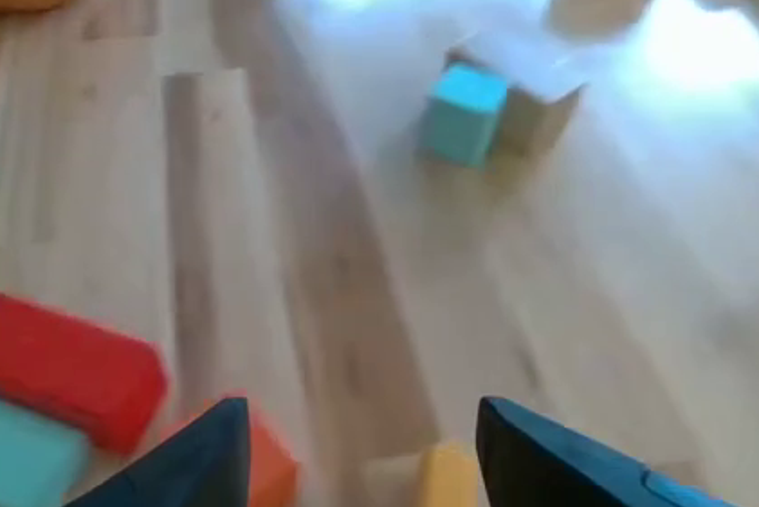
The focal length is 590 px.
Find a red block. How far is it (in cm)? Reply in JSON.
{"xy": [38, 356], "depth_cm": 18.2}
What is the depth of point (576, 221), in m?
0.260
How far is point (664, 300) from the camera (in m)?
0.236
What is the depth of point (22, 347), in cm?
18.3
